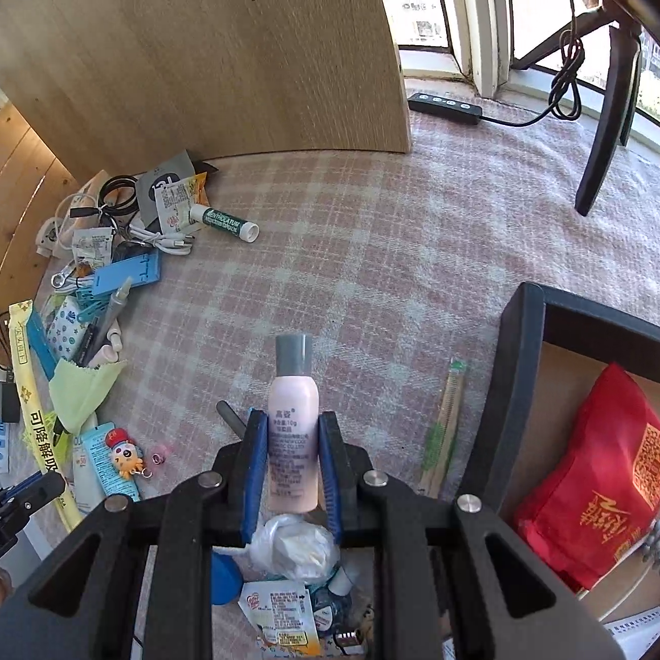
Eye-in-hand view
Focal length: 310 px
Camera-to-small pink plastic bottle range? 4.4 in
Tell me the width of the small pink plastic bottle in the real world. 0.7 in
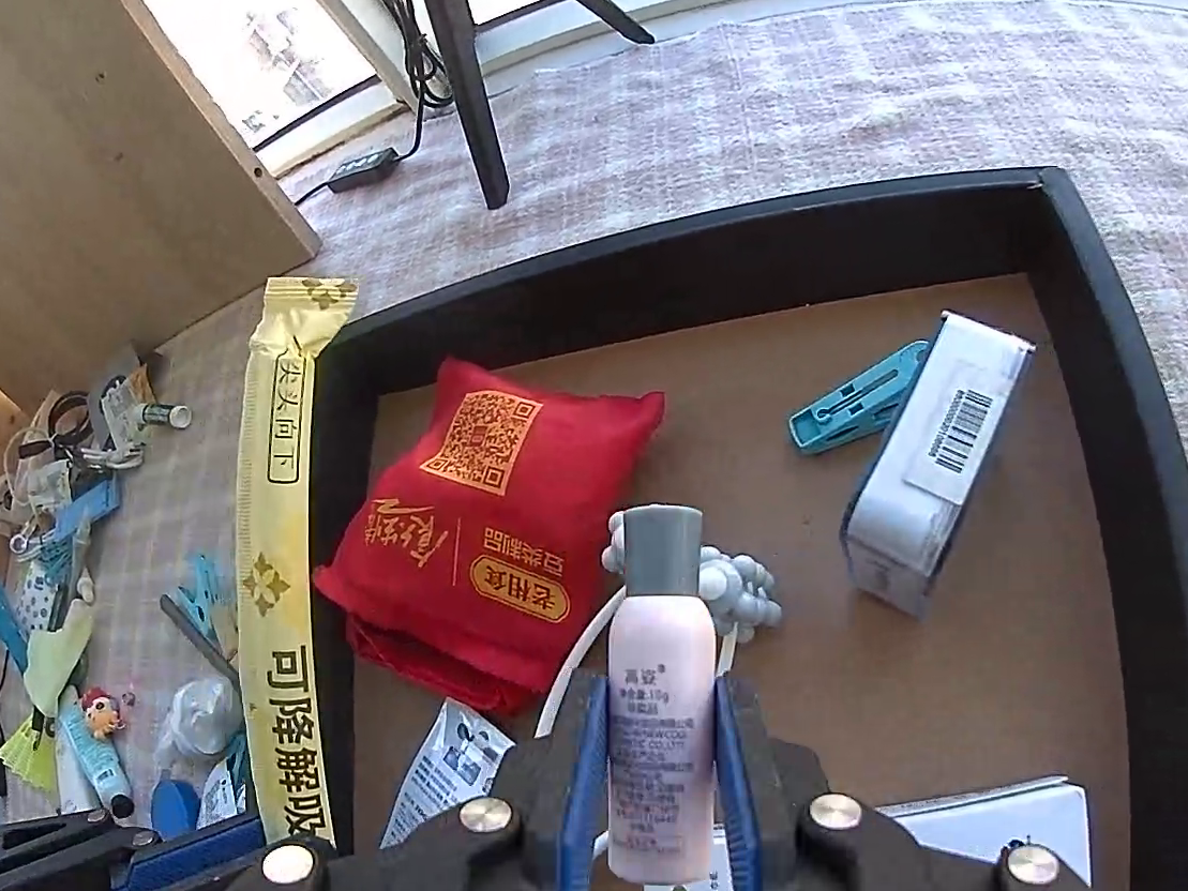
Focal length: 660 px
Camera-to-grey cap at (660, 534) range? 4.7 in
